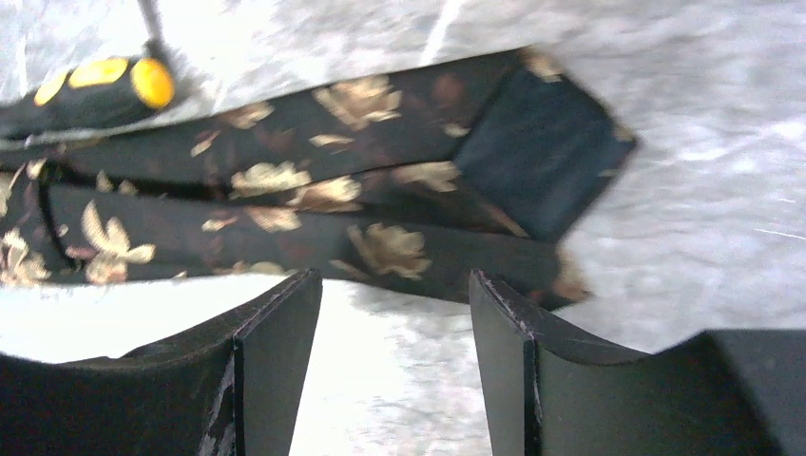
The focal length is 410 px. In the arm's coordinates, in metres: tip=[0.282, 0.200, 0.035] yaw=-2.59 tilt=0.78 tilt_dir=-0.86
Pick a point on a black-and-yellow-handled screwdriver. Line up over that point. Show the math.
Black-and-yellow-handled screwdriver: at (107, 94)
Going straight down, the gripper lands at: (401, 269)
Error right in the image ≈ -0.111 m
Error up in the image ≈ 0.068 m
Image right, in the arm's axes = (cos(yaw), sin(yaw)) = (cos(-2.59), sin(-2.59)) = (-0.852, -0.524)
Image up, in the arm's axes = (-sin(yaw), cos(yaw)) = (0.524, -0.852)
Move = error right * image right + error up * image up = -0.111 * (-0.852, -0.524) + 0.068 * (0.524, -0.852) = (0.130, 0.000) m
Goal = tip + move = (0.282, 0.200) + (0.130, 0.000) = (0.412, 0.200) m
Distance to move = sqrt(0.130^2 + 0.000^2) = 0.130 m
Lined up already (within 0.02 m)? 0.130 >= 0.02, so no
